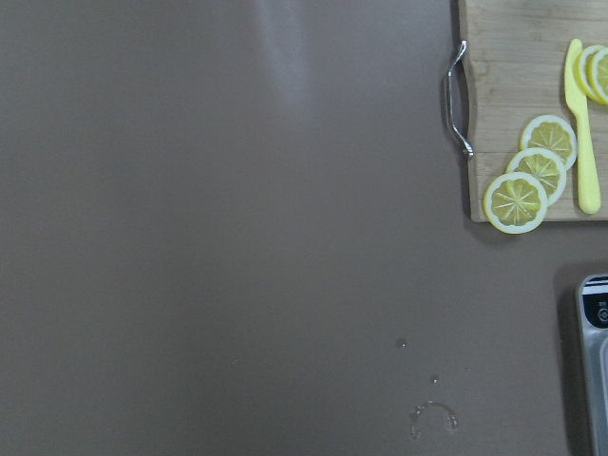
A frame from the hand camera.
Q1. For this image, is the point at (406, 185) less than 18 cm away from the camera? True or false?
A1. False

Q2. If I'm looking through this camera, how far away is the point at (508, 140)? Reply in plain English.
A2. The range from the camera to the point at (508, 140) is 42.0 cm.

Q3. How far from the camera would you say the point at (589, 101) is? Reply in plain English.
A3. Along the camera's viewing axis, the point at (589, 101) is 43.1 cm out.

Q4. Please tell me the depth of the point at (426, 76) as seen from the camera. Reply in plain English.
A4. The point at (426, 76) is at a depth of 43.3 cm.

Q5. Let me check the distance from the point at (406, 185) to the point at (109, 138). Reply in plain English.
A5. The straight-line distance between the point at (406, 185) and the point at (109, 138) is 27.8 cm.

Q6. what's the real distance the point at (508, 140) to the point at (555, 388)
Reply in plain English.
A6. The Euclidean distance from the point at (508, 140) to the point at (555, 388) measures 24.3 cm.

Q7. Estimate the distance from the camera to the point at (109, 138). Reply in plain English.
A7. The distance from the camera to the point at (109, 138) comes out to 39.9 cm.

